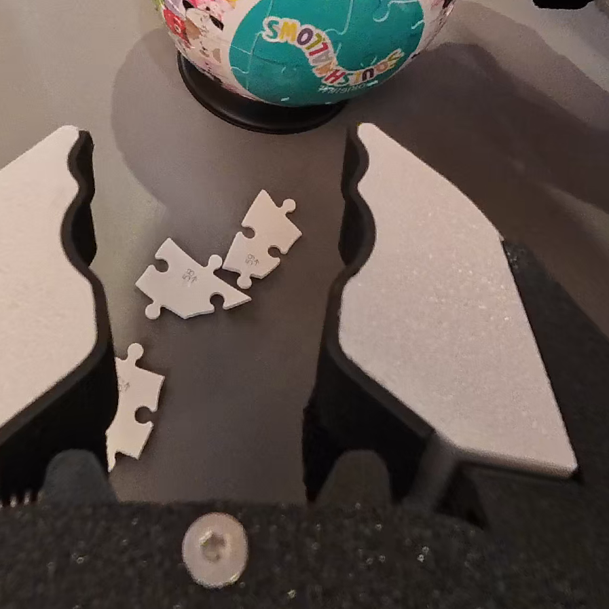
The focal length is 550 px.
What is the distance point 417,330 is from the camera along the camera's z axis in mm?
81

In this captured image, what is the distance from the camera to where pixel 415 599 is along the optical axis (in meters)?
0.055

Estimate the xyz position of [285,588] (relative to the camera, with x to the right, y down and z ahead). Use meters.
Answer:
(-0.002, 0.023, 0.054)

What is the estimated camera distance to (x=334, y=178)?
24.8 centimetres

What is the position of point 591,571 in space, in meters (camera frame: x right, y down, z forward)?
(0.026, 0.023, 0.063)

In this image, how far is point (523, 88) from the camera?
11.78 inches

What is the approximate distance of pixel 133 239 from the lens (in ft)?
0.696

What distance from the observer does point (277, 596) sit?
5.4cm

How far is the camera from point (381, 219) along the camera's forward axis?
97 millimetres

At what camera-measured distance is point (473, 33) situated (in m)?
0.307

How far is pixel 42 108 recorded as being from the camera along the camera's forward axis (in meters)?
0.218
